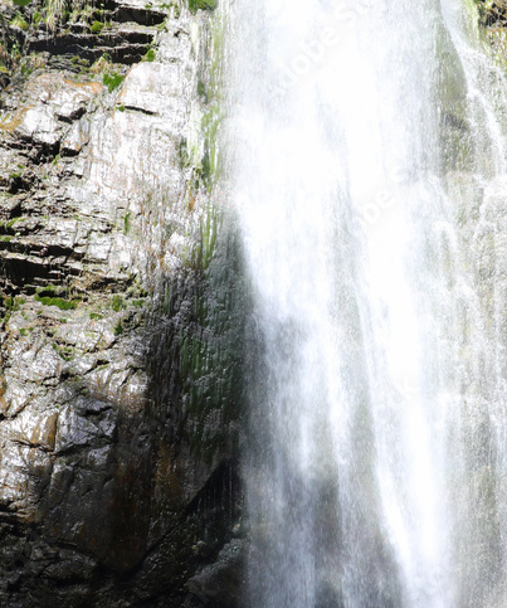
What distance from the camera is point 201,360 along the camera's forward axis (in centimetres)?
680

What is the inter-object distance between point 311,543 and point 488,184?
4468mm

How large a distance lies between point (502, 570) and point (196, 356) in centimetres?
373

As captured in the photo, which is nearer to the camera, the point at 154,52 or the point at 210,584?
the point at 210,584

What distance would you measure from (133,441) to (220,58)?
4.42 metres

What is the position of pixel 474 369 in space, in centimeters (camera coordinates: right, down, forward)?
(239, 70, 764)

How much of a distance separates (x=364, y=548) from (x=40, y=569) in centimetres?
282

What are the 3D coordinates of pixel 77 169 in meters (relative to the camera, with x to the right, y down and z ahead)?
(-1.69, -1.33, 7.21)

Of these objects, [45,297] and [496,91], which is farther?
[496,91]

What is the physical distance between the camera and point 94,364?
21.2 feet

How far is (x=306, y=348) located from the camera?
7.38 m

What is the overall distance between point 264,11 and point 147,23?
1.55 meters

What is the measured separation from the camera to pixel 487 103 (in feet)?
28.9

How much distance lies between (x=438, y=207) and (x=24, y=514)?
5250 mm

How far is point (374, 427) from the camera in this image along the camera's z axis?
7381 millimetres

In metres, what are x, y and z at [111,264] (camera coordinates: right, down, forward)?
(-1.28, -0.38, 6.84)

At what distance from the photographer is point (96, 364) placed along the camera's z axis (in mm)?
6453

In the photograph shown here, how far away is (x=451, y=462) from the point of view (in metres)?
7.41

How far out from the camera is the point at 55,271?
6.79m

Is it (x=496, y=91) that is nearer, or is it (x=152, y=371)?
(x=152, y=371)

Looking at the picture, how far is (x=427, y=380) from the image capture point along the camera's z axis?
25.1ft
